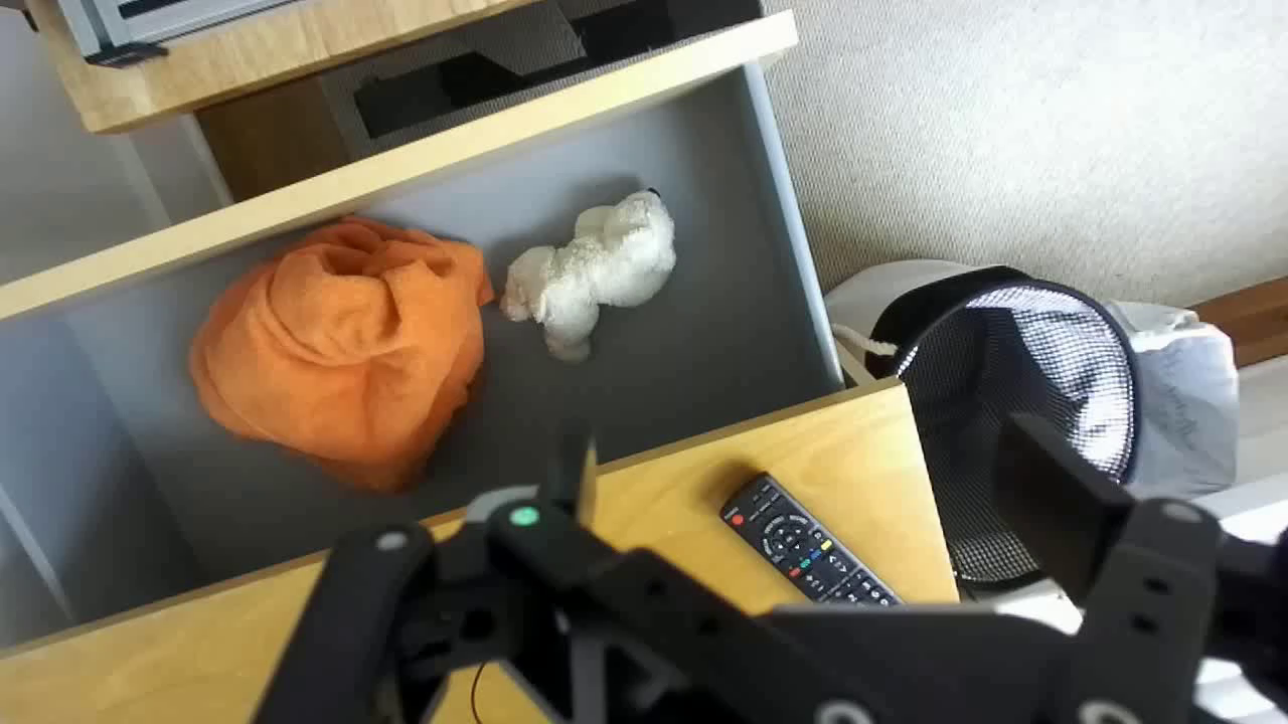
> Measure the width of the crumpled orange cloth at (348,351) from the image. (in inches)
10.4
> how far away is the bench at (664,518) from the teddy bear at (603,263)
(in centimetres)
24.1
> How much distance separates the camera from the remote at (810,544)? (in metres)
0.542
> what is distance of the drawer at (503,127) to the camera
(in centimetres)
55.0
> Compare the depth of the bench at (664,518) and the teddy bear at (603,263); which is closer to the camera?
bench
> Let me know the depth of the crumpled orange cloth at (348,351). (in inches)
25.3
